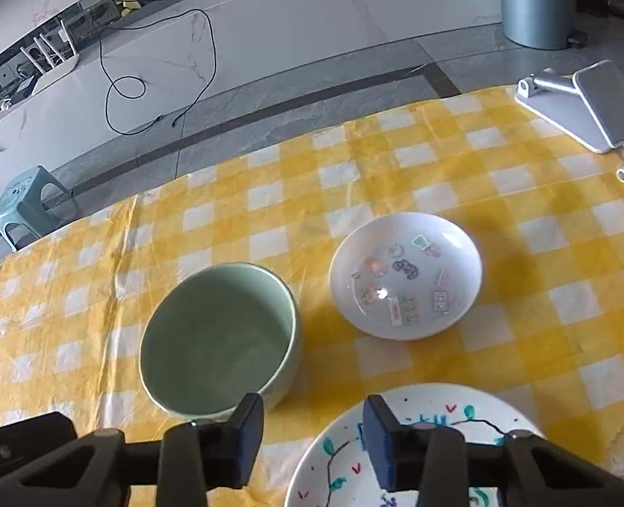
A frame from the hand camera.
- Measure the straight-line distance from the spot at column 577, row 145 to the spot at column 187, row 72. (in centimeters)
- about 123.2 centimeters
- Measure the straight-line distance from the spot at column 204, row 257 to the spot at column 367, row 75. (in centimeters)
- about 103.3 centimeters
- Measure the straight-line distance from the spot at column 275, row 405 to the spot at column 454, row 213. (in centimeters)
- about 17.7 centimeters
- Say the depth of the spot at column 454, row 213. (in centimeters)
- about 30.1 centimeters
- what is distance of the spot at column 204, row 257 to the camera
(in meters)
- about 0.340 meters
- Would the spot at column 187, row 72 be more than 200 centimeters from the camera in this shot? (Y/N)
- N
